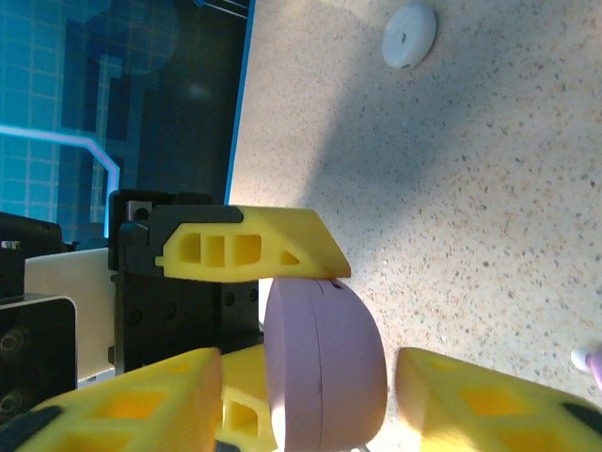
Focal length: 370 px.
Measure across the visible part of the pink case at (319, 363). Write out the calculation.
True size ≈ 3.1 cm
Edges: (267, 366), (384, 360)
Apparent size = √((384 - 267)² + (366 - 360)²) = 117 px
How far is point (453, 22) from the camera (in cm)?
27.0
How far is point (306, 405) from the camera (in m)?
0.084
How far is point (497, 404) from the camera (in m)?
0.071
